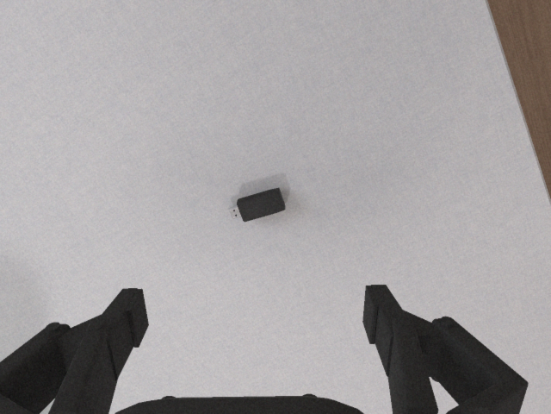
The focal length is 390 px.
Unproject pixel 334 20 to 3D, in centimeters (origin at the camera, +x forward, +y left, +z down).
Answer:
(21.3, -3.2, -10.2)

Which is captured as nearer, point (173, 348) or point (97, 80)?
point (97, 80)

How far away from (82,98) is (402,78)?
0.618 feet

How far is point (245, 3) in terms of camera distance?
210 mm

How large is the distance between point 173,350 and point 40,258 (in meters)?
0.120

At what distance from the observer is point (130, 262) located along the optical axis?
0.911 ft

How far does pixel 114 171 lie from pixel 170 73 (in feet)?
0.240

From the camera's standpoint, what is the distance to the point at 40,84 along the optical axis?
0.229m

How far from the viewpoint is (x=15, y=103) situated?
0.234 m

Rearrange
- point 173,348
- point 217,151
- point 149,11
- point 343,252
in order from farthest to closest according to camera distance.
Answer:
point 173,348, point 343,252, point 217,151, point 149,11

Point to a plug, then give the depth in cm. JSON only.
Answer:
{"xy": [258, 205], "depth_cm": 24.9}

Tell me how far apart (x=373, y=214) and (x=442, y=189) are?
0.151 ft

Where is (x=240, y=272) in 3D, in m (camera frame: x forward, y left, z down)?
(0.280, 0.025, 0.047)

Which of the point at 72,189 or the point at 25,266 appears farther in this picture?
the point at 25,266

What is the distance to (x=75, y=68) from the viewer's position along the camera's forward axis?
22.5 cm

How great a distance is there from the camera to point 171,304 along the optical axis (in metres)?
0.292

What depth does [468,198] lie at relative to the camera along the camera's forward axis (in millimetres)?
254

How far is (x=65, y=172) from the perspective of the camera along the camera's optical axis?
25.1 centimetres
